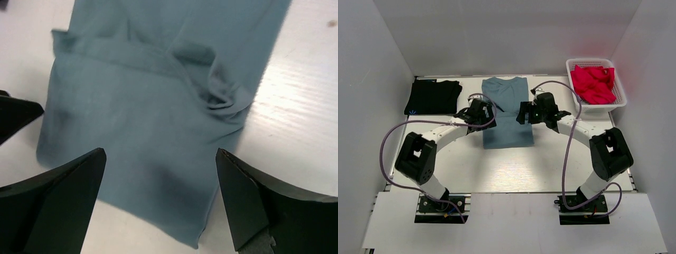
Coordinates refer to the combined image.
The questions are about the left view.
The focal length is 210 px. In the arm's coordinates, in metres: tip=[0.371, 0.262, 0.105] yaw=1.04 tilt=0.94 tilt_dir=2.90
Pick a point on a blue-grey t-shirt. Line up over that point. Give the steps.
Blue-grey t-shirt: pixel (142, 121)
Spot straight below the gripper: (192, 145)
Gap right in the image ≈ -0.063 m
Gap up in the image ≈ 0.027 m
Image right, in the arm's axes = (cos(yaw), sin(yaw)) = (cos(1.04), sin(1.04)) = (0.506, 0.862)
Image up, in the arm's axes = (-sin(yaw), cos(yaw)) = (-0.862, 0.506)
Move = gap right * image right + gap up * image up = -0.063 * (0.506, 0.862) + 0.027 * (-0.862, 0.506) = (-0.055, -0.041) m
Target = tip + move = (0.371, 0.262) + (-0.055, -0.041) = (0.316, 0.221) m
Distance to move = sqrt((-0.055)^2 + (-0.041)^2) = 0.069 m
Lined up before the move (within 0.02 m)? 0.069 >= 0.02, so no
